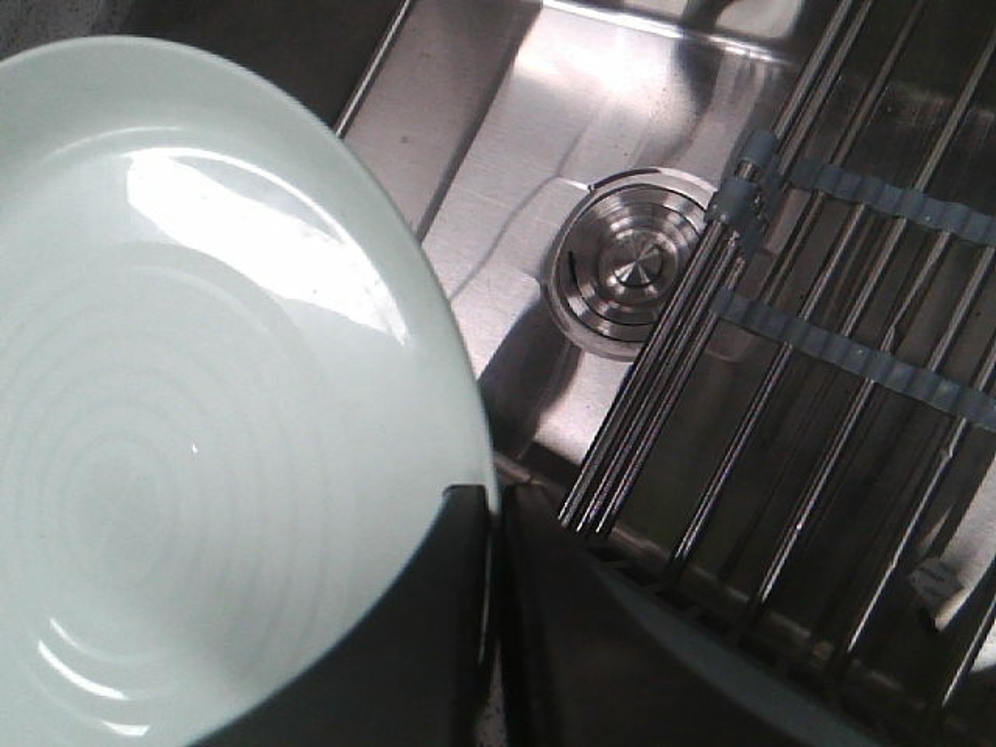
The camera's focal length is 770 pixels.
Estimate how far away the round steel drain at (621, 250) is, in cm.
53.5
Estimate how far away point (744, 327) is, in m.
0.354
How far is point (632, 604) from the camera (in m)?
0.289
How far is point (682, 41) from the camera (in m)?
0.547
